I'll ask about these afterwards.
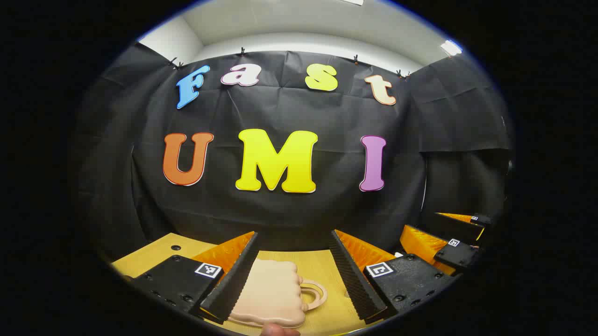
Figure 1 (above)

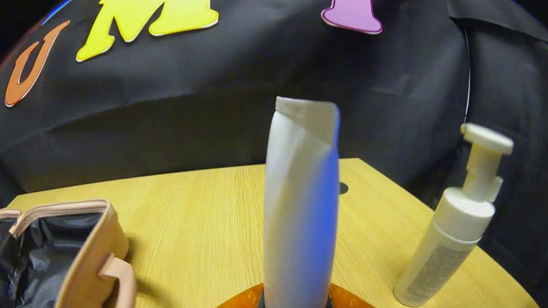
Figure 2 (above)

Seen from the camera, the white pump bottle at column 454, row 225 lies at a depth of 8.9 cm.
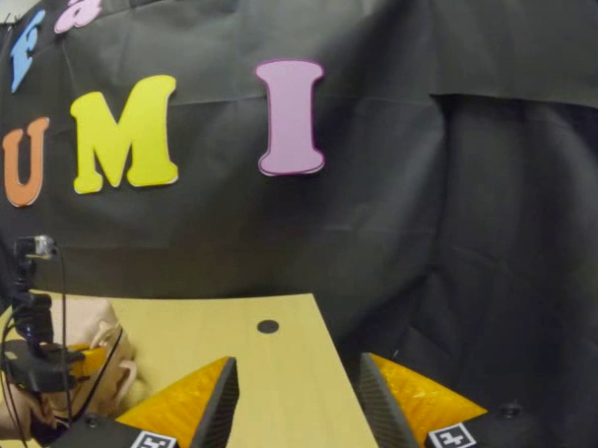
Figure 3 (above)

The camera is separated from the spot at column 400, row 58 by 77.9 cm.
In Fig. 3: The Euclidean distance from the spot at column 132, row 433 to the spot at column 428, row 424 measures 9.8 cm.
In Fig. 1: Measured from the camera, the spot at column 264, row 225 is 58.1 cm away.
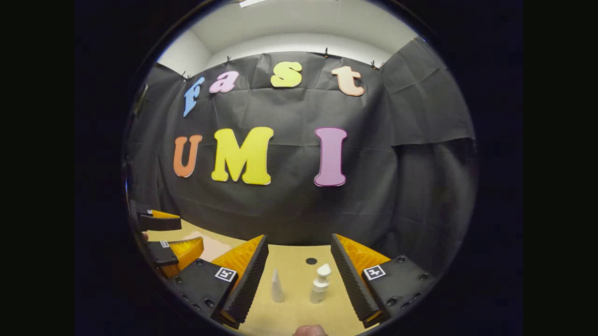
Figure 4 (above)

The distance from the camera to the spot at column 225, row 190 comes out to 80.0 cm.
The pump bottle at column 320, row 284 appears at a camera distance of 35.8 cm.
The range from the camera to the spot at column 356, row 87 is 73.3 cm.
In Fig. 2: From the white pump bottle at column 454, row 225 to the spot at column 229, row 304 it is 14.3 cm.
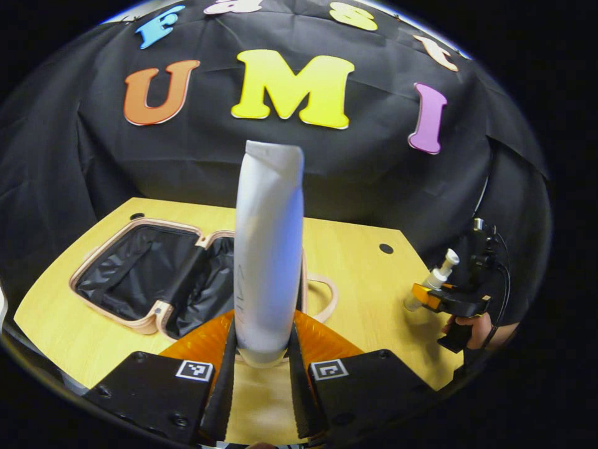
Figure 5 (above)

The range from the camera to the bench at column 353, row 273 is 46.8 cm.
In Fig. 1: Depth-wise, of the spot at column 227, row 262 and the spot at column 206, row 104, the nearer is the spot at column 227, row 262.
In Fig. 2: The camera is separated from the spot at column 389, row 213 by 27.4 cm.
